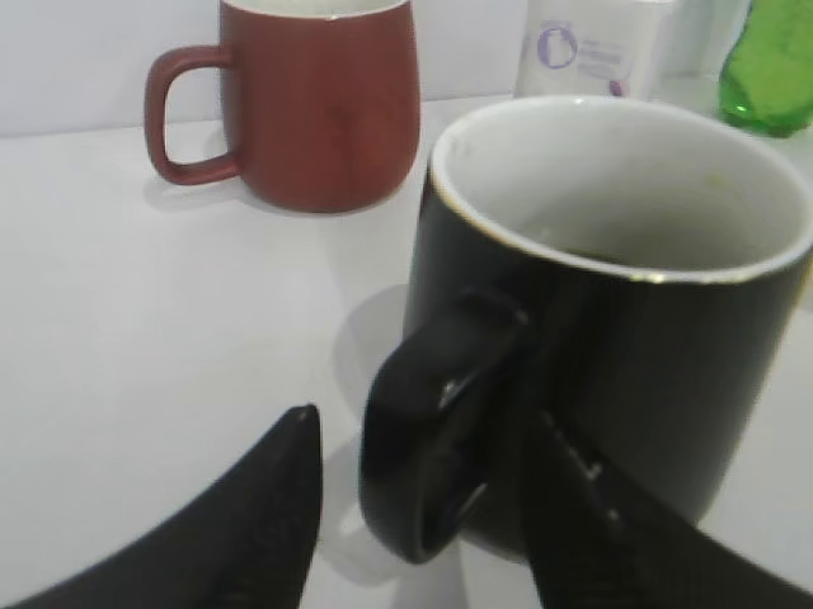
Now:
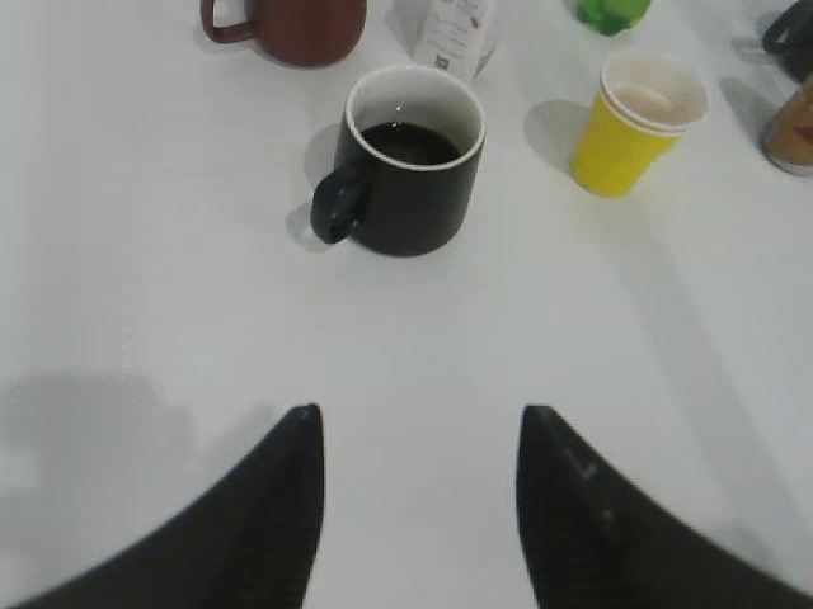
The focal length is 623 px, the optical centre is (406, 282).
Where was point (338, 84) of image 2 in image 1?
[386, 231]
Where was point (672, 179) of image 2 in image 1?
out of view
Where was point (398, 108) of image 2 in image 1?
[533, 208]
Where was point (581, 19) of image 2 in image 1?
[730, 122]
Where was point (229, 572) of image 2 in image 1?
on the gripper
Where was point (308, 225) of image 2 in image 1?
[352, 504]
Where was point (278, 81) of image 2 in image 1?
[283, 237]
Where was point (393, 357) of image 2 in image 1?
out of view
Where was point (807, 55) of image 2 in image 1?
out of view
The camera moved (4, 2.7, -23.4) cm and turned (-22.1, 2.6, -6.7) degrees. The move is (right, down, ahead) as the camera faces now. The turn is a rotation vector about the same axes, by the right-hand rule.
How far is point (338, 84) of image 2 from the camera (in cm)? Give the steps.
Same point in image 1: (386, 231)
Lens distortion: small
With the camera's turn undone = (386, 231) rotated by (22.1, -2.6, 6.7) degrees = (375, -37)
Disparity in y = -37 - 84 = -121 px
Pixels from centre = -37 - 282 = -319 px
Depth = (focal length × move down - pixels from centre × move ahead) / disparity = (623 × 2.7 - (-319) × (-23.4)) / (-121) = (1682.1 - 7464.6) / (-121) = -5782.5 / (-121) = 47.8 cm
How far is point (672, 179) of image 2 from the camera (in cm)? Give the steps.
Same point in image 1: out of view, so can't triangulate
Depth ≈ 47.3 cm
